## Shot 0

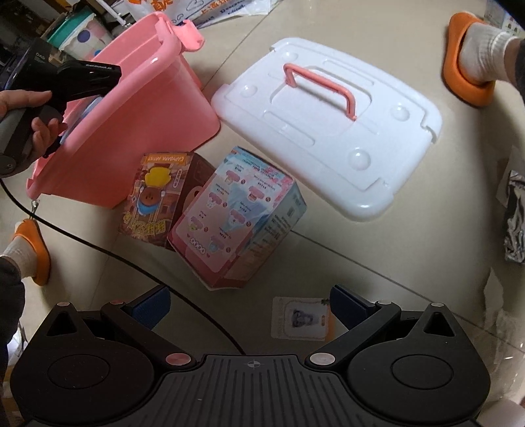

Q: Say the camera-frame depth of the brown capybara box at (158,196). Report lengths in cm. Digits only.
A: 25.0
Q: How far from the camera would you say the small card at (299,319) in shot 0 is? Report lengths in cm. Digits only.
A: 23.6
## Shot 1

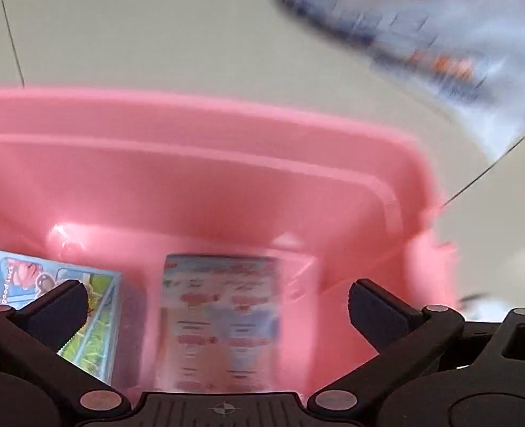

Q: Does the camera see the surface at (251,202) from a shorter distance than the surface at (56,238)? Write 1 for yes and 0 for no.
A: 1
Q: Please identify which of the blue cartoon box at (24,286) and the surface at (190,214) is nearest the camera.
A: blue cartoon box at (24,286)
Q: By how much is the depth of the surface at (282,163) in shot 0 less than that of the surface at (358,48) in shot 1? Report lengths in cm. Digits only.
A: 12.8
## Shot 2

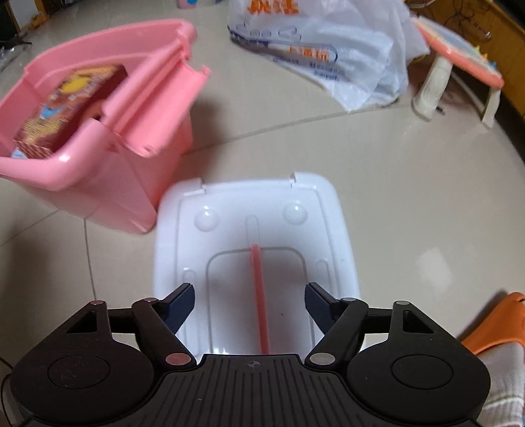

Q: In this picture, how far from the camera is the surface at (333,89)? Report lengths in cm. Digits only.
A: 32.9
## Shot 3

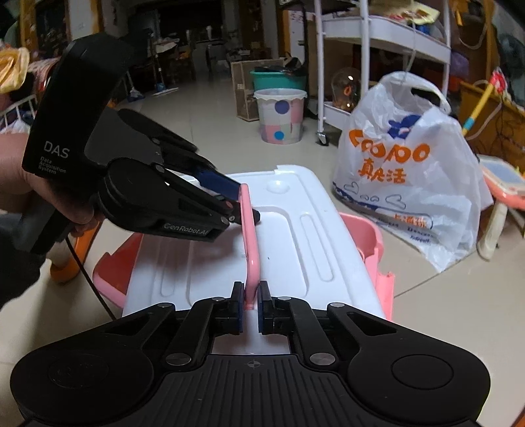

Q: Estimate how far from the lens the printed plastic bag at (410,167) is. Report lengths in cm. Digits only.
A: 37.6
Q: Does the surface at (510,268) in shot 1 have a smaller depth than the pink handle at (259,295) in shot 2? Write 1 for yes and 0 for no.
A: 0
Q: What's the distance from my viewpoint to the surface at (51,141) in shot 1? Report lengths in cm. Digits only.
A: 21.9
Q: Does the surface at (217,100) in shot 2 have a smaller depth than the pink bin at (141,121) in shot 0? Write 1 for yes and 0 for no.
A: 0
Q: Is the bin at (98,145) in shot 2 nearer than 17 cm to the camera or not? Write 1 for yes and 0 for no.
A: 1
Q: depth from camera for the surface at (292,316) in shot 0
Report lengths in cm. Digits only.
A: 23.9
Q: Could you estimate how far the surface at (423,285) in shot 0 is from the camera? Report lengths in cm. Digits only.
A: 20.1
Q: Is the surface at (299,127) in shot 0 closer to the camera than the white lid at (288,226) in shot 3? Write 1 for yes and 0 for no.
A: 0
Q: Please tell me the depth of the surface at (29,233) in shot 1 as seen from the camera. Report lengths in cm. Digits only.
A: 28.3
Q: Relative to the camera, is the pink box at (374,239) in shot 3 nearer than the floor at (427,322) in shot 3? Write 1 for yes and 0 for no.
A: 1
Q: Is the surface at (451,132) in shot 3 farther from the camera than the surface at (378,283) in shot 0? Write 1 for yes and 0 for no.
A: 1
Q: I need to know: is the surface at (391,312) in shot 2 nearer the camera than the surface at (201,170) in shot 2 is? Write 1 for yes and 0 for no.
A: 1
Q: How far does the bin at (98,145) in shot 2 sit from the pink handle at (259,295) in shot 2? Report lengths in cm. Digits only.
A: 16.3
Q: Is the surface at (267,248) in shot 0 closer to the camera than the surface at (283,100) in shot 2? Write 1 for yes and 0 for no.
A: 1
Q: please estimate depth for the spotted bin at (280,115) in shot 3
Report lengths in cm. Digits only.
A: 76.8
